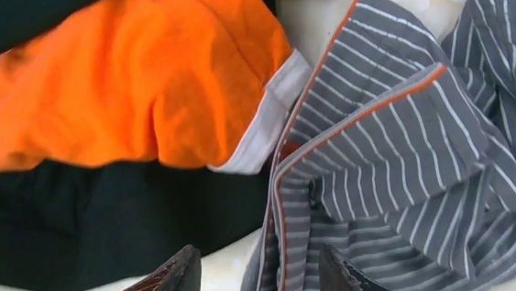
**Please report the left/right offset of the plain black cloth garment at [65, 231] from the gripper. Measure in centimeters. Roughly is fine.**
11 cm to the left to line up with the plain black cloth garment at [65, 231].

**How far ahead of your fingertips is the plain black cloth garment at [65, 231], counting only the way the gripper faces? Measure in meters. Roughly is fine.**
Close to 0.05 m.

